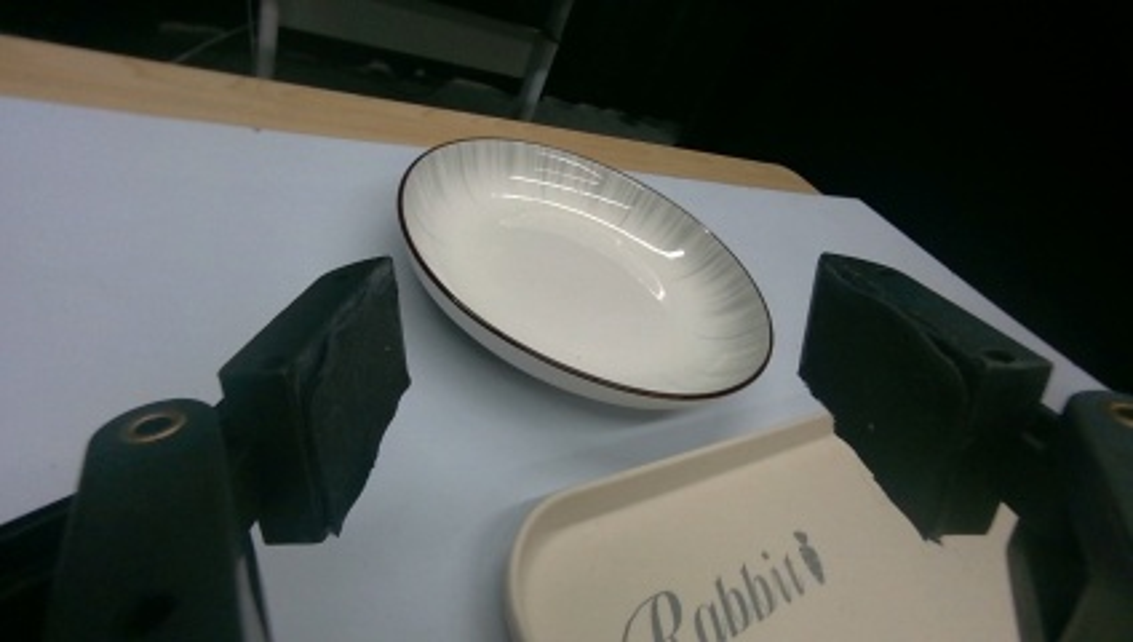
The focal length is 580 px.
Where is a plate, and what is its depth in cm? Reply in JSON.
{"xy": [567, 263], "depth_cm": 31.1}
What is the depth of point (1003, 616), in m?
0.240
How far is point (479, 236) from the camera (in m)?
0.295
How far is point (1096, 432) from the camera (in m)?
0.064
